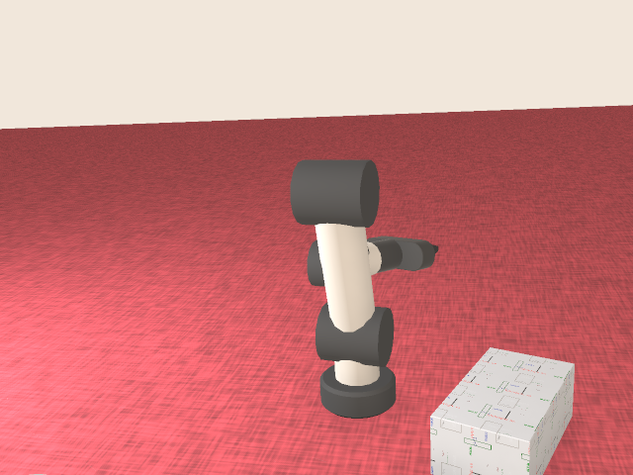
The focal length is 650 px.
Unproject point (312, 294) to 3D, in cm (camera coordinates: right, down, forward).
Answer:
(-0.8, 10.6, 121.5)

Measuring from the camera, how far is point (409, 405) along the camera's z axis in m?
0.81

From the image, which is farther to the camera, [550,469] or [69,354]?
[69,354]

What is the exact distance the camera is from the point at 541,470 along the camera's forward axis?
2.151 ft

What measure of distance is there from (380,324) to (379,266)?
0.944 ft

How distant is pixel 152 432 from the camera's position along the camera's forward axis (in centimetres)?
78.2

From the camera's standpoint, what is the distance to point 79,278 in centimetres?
138.9

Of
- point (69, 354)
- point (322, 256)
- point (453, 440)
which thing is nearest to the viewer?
point (453, 440)

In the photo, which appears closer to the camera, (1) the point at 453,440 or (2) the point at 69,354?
(1) the point at 453,440

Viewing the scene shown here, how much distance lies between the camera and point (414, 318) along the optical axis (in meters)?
1.08

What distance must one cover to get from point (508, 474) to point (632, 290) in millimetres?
650

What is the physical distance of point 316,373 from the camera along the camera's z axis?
2.974 ft

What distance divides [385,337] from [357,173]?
22.1 centimetres

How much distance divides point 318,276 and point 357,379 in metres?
0.24

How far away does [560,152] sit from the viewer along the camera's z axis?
8.718ft

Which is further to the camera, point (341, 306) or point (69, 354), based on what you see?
point (69, 354)

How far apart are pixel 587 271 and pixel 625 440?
23.18 inches

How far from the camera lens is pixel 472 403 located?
0.68m

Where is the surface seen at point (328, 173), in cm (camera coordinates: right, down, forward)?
(1.3, -6.7, 68.7)

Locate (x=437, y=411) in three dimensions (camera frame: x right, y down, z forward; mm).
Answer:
(123, 177, 664)

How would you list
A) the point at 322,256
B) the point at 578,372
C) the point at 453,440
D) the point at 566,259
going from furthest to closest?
the point at 566,259 → the point at 578,372 → the point at 322,256 → the point at 453,440

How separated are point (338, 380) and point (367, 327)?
0.09m

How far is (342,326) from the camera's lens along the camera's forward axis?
0.77 meters
